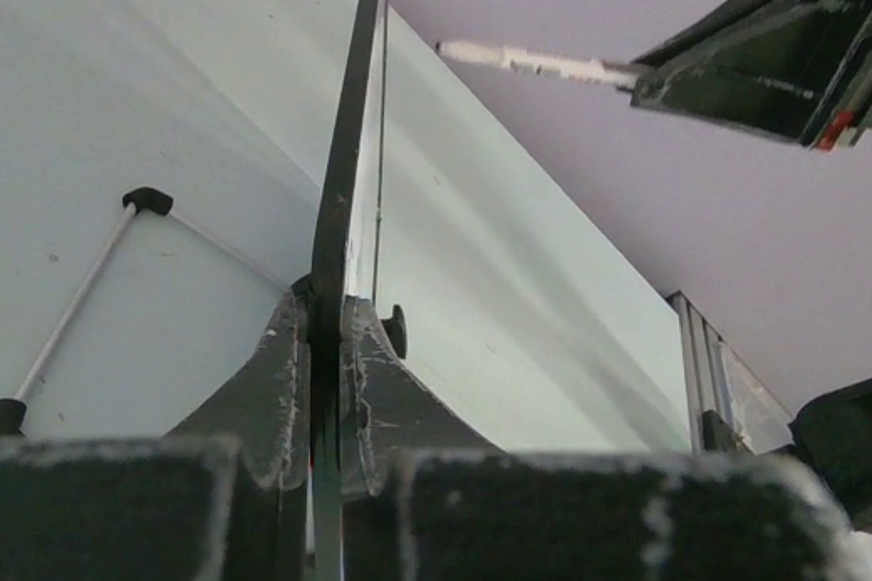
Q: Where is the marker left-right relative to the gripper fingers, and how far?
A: right: 80 millimeters
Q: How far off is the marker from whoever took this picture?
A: 323 millimeters
